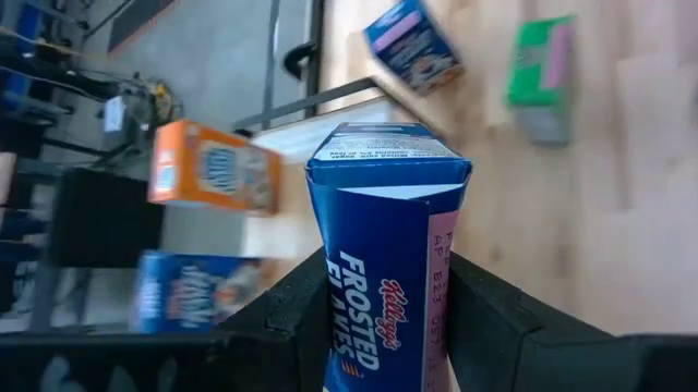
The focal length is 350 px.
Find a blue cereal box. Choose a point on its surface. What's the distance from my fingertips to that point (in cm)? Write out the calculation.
Where the fingertips would meet: at (384, 261), depth ≈ 11.0 cm
Blue cereal box: at (406, 38), depth ≈ 37.7 cm
Ahead = object depth - fingertip depth = 37.7 - 11.0 = 26.7 cm
Right of the fingertips ≈ 4.8 cm
Down from the fingertips ≈ -19.1 cm
Distance = sqrt(ahead^2 + right^2 + down^2) = sqrt(26.7^2 + 4.8^2 + (-19.1)^2) = 33.2 cm
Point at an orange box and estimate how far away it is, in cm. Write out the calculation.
Position in the image: (216, 172)
Edge pixels: (153, 159), (279, 173)
Size in pixels = sqrt((279 - 153)^2 + (173 - 159)^2) = 127 px
Actual size ≈ 12.6 cm
Distance = focal length * actual size / size in pixels = 350 * 12.6 / 127 = 34.7 cm
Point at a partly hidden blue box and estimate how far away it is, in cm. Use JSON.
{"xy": [194, 289], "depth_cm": 30.8}
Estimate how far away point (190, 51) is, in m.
2.61
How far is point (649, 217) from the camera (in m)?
0.32
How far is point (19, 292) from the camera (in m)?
2.41
